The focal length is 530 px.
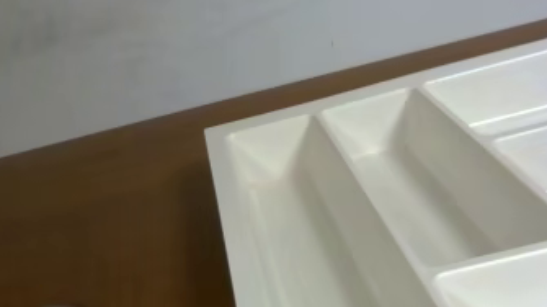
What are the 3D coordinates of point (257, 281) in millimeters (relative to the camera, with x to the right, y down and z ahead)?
(-9, 67, 277)

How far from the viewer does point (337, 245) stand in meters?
0.38

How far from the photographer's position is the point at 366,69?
0.62 m

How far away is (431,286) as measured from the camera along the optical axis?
26.5cm

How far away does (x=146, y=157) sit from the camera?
0.52 meters

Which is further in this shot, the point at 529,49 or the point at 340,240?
the point at 529,49

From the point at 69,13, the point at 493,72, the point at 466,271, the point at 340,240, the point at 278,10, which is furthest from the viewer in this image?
the point at 278,10

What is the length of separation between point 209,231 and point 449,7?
1.271 ft

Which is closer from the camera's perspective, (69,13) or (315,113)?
(315,113)

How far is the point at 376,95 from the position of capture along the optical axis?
443mm

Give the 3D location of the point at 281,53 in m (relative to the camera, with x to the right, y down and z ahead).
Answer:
(0.007, -0.110, 0.603)

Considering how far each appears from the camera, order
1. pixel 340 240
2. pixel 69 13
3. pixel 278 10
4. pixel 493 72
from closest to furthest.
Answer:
pixel 340 240
pixel 493 72
pixel 69 13
pixel 278 10

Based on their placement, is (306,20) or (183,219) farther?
(306,20)

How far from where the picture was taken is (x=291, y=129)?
43.7 cm

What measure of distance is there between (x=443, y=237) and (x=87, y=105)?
1.318ft

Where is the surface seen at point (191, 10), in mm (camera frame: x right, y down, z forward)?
(-87, -150, 561)

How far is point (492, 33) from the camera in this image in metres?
0.63

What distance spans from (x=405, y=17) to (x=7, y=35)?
1.404 ft

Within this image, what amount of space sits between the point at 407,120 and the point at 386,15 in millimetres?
200

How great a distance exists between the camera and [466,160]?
376 mm

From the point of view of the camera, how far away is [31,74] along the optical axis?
553 millimetres

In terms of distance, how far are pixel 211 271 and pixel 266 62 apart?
306mm

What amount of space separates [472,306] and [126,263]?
9.18 inches
